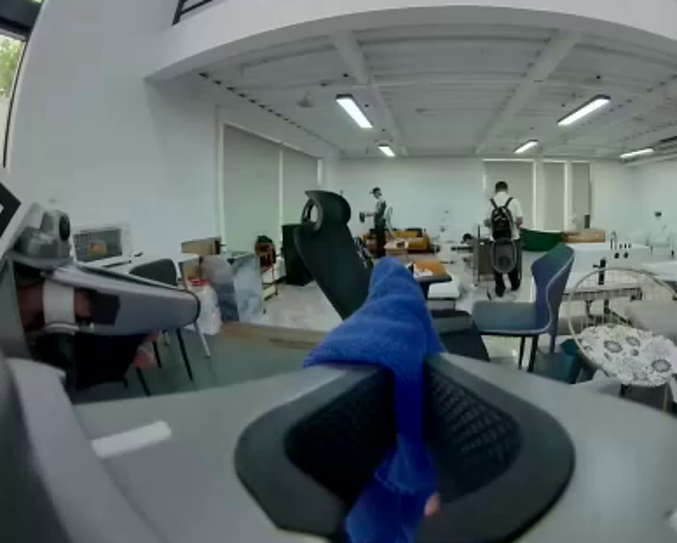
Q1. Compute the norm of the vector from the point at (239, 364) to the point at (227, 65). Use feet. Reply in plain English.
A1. Looks like 9 feet.

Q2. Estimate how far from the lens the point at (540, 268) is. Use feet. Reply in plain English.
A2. 4 feet or so.

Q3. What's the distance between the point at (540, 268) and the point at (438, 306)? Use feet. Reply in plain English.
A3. They're about 2 feet apart.

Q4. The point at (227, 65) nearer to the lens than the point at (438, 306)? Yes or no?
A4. No.

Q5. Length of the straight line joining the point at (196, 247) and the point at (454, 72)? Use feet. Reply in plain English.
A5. Roughly 12 feet.

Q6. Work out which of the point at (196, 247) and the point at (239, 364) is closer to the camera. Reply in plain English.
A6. It's the point at (239, 364).

